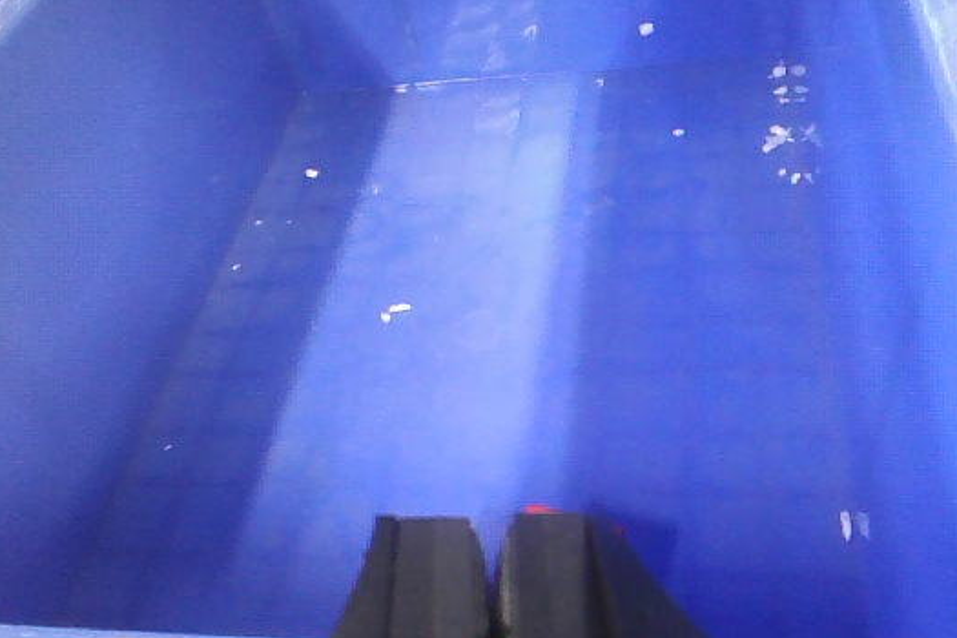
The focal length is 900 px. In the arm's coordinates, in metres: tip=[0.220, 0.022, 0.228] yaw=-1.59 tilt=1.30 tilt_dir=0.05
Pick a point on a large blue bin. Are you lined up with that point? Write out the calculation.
Large blue bin: pixel (314, 230)
Where the gripper would land if it went straight down: (490, 558)
Gap right in the picture ≈ -0.128 m
Gap up in the picture ≈ 0.364 m
Picture right, in the arm's axes = (cos(yaw), sin(yaw)) = (cos(-1.59), sin(-1.59)) = (-0.019, -1.000)
Picture up, in the arm's axes = (-sin(yaw), cos(yaw)) = (1.000, -0.019)
Move = gap right × picture right + gap up × picture up = -0.128 × (-0.019, -1.000) + 0.364 × (1.000, -0.019) = (0.366, 0.121) m
Target = tip + move = (0.220, 0.022) + (0.366, 0.121) = (0.586, 0.143) m
Length of the move = √(0.366² + 0.121²) = 0.385 m
Lined up (within 0.02 m)? 0.385 ≥ 0.02, so no
